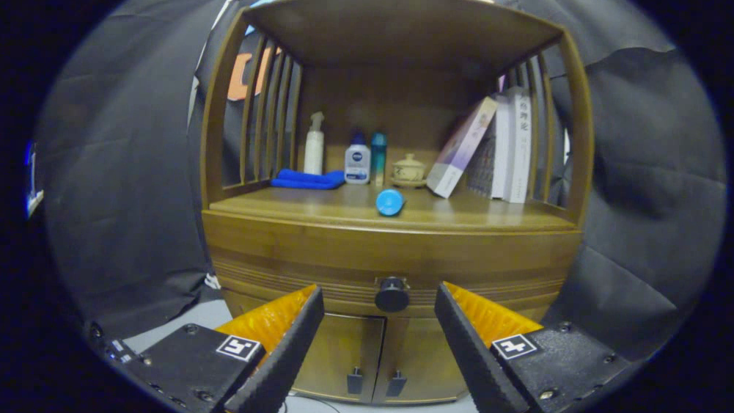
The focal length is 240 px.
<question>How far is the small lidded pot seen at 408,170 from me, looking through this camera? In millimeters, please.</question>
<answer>502 mm from the camera.</answer>
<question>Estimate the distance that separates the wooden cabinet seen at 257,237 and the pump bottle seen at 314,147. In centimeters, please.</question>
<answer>~34.3 cm</answer>
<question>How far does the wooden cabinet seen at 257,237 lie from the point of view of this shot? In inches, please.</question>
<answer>10.7 in or so.</answer>
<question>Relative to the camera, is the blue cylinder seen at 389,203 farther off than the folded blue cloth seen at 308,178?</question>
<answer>No.</answer>
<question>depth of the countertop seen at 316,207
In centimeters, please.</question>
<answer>That's 31.5 cm.</answer>
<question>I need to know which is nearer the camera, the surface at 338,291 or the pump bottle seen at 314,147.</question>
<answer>Should be the surface at 338,291.</answer>
